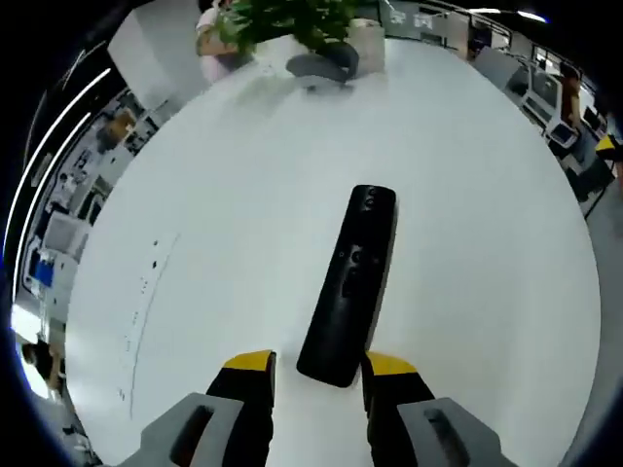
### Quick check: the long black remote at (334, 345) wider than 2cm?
yes

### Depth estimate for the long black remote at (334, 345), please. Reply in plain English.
From the lens, the long black remote at (334, 345) is about 118mm away.

